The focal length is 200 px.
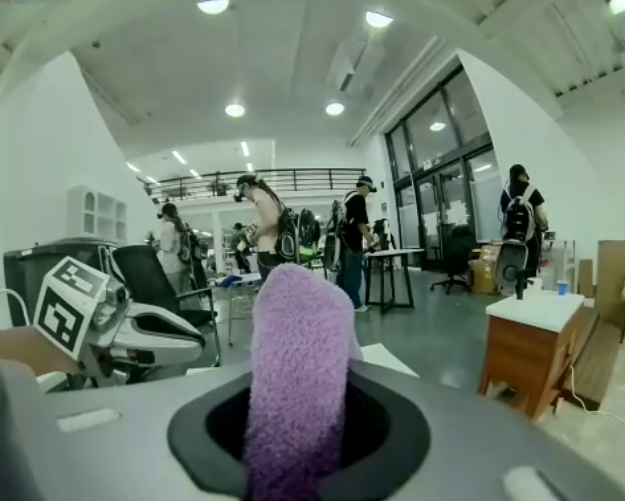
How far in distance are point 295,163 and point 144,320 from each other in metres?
7.217

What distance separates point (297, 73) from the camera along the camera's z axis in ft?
14.212

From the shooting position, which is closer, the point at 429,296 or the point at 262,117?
the point at 429,296

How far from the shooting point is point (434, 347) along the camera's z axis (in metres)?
1.503

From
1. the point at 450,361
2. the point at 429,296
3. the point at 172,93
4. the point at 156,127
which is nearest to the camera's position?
the point at 450,361

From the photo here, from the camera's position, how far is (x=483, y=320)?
5.856ft

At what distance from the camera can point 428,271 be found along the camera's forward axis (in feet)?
15.955

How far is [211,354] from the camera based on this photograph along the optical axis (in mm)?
1628

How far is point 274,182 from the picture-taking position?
661.9 centimetres

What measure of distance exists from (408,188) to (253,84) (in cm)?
530.3

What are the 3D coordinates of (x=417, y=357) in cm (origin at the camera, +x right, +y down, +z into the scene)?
(86.5, 86.0, 141.8)

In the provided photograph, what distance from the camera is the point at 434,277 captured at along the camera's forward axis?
158.47 inches

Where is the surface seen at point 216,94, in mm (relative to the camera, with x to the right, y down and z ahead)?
(-2696, -4502, 4614)

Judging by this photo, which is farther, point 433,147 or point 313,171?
point 313,171

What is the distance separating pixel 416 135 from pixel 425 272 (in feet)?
12.332

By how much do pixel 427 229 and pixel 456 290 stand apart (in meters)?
2.479

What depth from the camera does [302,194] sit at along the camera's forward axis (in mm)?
6471
